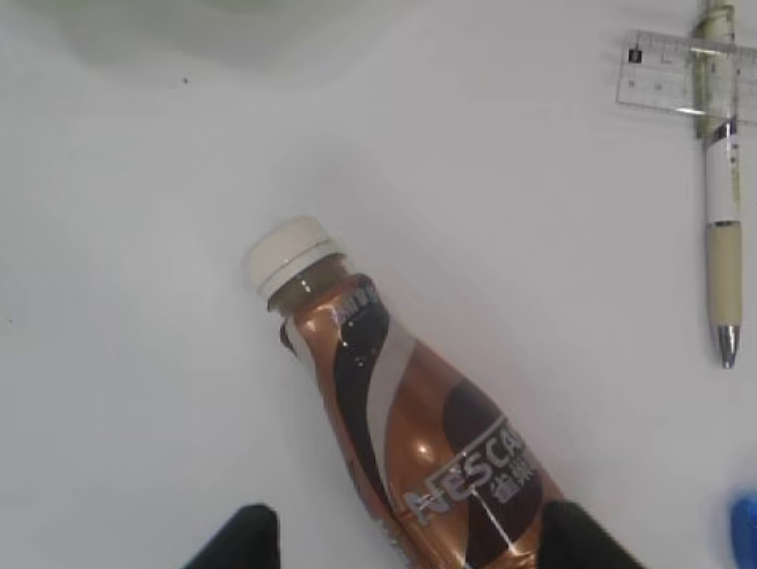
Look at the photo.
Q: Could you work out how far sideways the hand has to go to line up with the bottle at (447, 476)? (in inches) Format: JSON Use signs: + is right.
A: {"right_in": 0.5}
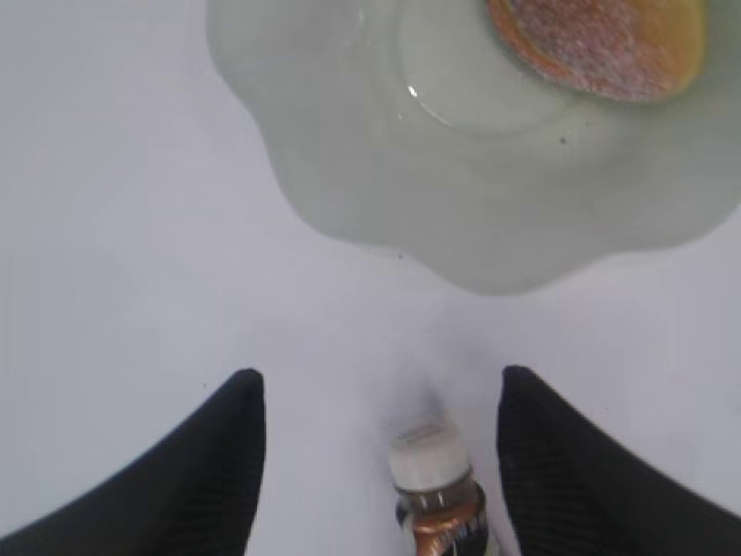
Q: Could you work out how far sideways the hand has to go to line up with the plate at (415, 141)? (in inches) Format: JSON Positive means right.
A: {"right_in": 0.6}
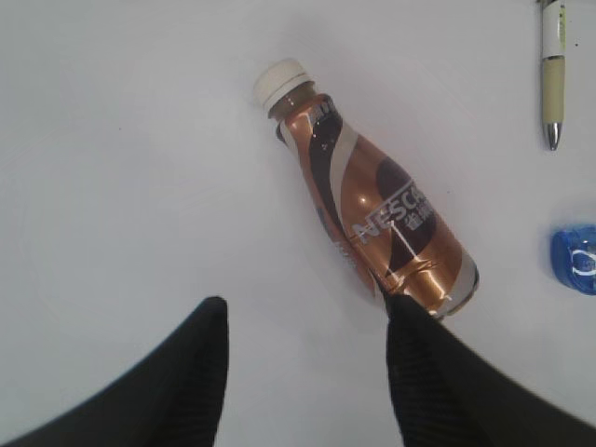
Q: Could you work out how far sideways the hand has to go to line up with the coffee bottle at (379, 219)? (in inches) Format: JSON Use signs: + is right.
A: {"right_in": 1.5}
